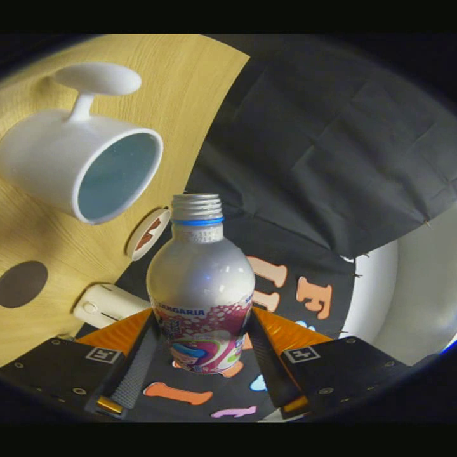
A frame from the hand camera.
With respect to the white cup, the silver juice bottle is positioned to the right in the frame.
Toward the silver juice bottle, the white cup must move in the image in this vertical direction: down.
